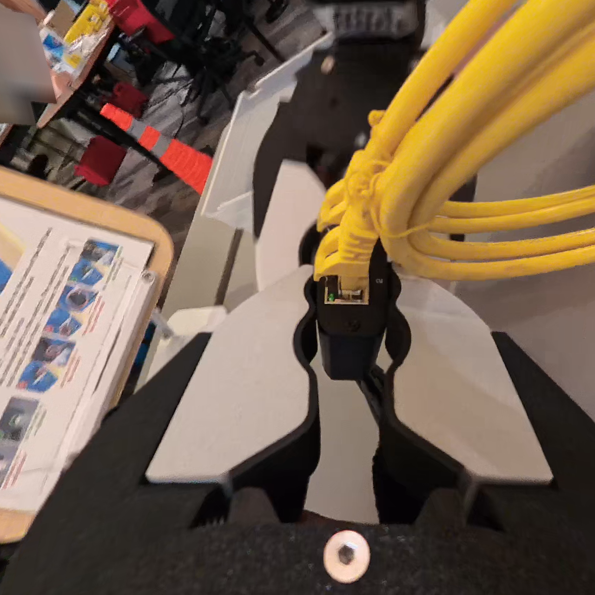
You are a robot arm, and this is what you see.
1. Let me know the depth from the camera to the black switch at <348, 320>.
approximately 11.2 cm
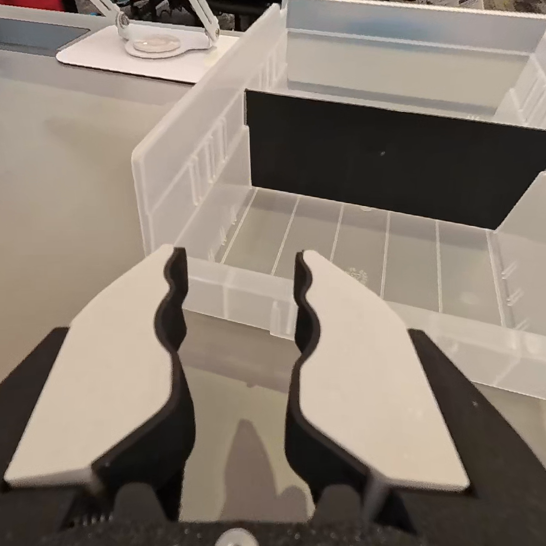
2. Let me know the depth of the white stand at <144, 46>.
approximately 51.0 cm
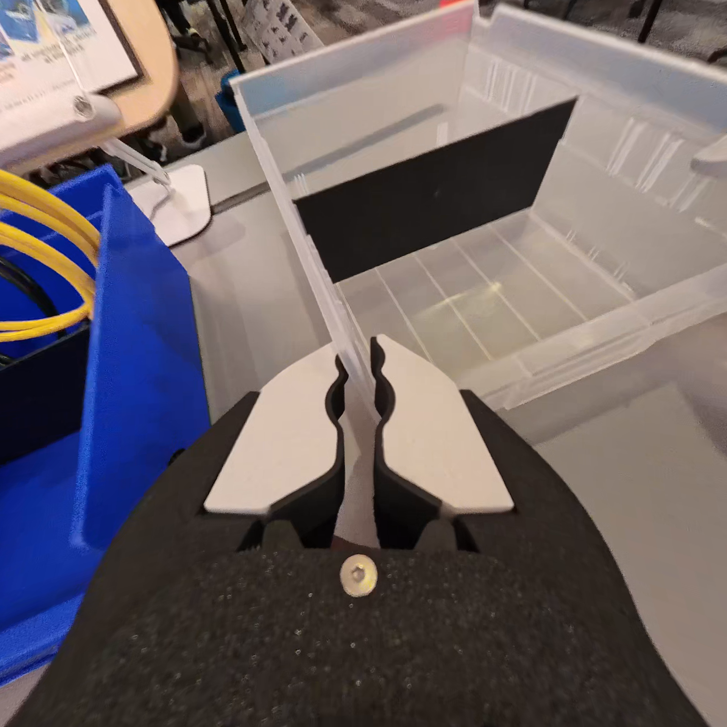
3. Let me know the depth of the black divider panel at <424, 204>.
approximately 21.5 cm
